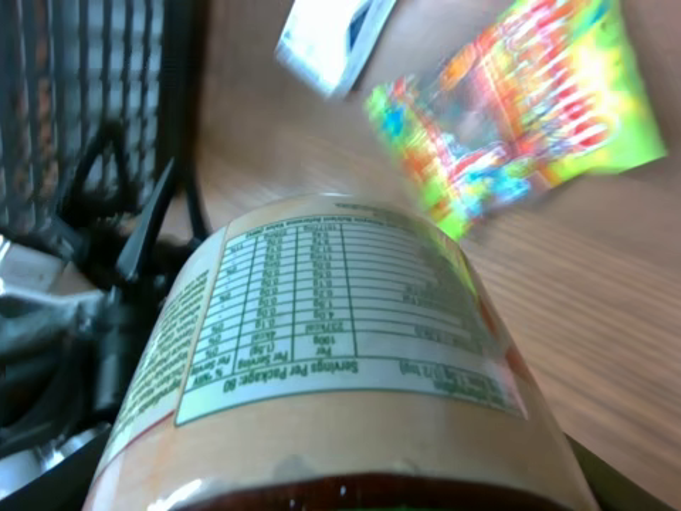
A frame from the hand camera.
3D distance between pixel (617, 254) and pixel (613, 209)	0.033 metres
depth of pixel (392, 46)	0.378 metres
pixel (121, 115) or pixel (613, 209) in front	pixel (613, 209)
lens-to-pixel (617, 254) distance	0.325 metres
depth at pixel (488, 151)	0.334 metres
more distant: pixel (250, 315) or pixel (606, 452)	pixel (606, 452)
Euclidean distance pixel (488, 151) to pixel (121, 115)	0.357 metres
